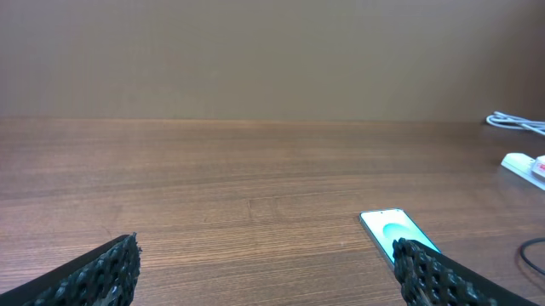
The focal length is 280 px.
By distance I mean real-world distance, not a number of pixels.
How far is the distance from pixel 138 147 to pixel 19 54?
0.27 m

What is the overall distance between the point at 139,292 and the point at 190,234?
82mm

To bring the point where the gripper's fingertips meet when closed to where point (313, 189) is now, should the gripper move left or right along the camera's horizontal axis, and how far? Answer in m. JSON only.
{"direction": "right", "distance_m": 0.064}

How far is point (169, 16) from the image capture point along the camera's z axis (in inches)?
19.77

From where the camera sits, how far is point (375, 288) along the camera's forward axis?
11.24 inches

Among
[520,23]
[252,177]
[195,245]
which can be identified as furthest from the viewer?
[520,23]

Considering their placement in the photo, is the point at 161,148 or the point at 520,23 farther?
the point at 520,23

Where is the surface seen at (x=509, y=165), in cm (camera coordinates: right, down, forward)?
(47.3, 2.3, 54.7)

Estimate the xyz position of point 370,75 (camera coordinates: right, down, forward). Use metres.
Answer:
(0.225, -0.183, 0.640)

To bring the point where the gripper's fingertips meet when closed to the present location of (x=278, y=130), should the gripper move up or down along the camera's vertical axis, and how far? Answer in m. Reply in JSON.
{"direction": "up", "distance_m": 0.084}

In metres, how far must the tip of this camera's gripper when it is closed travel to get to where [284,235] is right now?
0.25

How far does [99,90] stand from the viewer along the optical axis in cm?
54.2

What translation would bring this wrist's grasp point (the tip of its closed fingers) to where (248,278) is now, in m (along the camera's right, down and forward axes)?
(-0.024, 0.093, 0.185)

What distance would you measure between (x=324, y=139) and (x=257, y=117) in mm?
162

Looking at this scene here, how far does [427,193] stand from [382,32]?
1.181 feet

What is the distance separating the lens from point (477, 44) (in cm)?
65.5

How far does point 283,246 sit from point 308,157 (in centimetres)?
22.2

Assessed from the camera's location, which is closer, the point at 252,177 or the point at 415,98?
the point at 252,177

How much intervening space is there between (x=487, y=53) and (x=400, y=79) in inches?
9.10

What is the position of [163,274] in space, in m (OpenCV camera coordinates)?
(-0.109, 0.121, 0.274)

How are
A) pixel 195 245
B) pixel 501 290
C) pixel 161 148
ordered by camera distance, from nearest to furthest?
pixel 501 290 < pixel 195 245 < pixel 161 148

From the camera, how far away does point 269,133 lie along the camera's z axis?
0.59 meters

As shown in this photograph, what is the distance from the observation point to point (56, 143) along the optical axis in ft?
1.53

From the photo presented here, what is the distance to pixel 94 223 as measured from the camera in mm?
322

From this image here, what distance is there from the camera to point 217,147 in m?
0.51

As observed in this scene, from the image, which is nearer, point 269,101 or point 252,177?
point 252,177

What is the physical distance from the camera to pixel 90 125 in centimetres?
53.7
